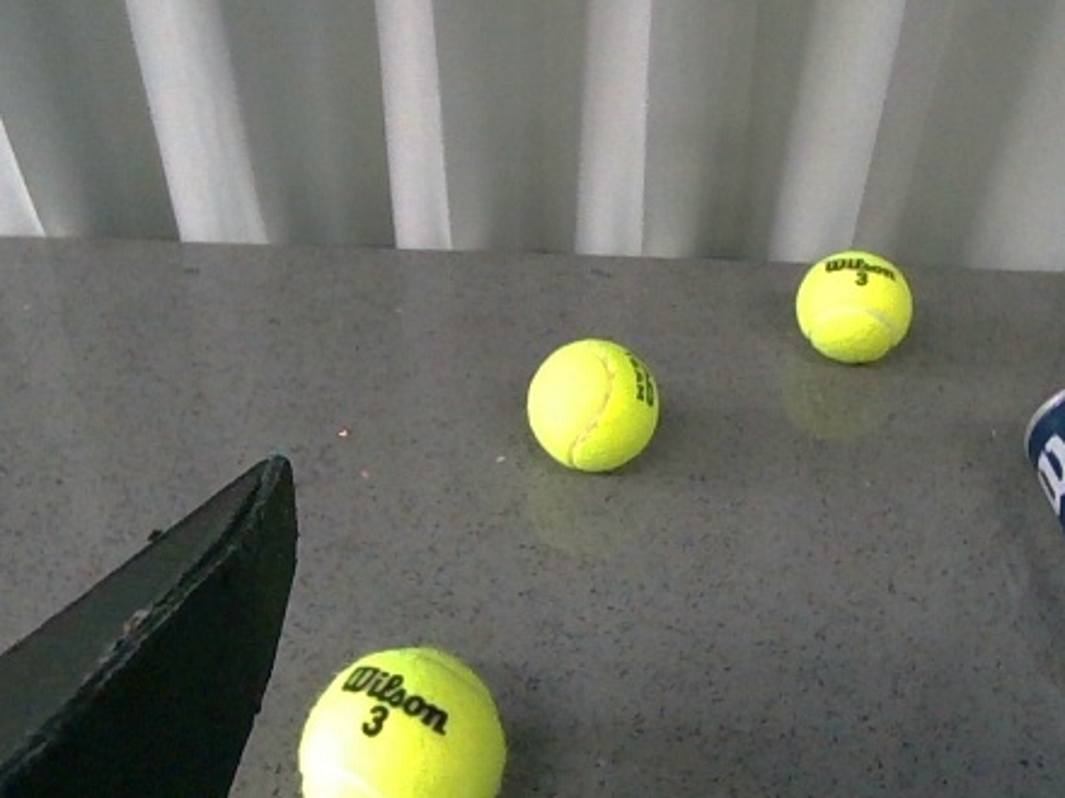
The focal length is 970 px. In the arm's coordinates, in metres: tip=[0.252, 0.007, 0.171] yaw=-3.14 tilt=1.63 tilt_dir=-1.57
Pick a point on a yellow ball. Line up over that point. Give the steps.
Yellow ball: at (405, 753)
Where the gripper would land: below the picture
Offset right in the picture ≈ -0.063 m
Offset up in the picture ≈ 0.125 m
Picture right, in the arm's axes = (cos(yaw), sin(yaw)) = (cos(-3.14), sin(-3.14)) = (-1.000, -0.002)
Picture up, in the arm's axes = (-sin(yaw), cos(yaw)) = (0.002, -1.000)
Move = offset right × picture right + offset up × picture up = -0.063 × (-1.000, -0.002) + 0.125 × (0.002, -1.000) = (0.063, -0.125) m
Goal = tip + move = (0.252, 0.007) + (0.063, -0.125) = (0.315, -0.118) m
Distance to move = √(0.063² + (-0.125)²) = 0.140 m
Already lined up (within 0.02 m)? 0.140 ≥ 0.02, so no
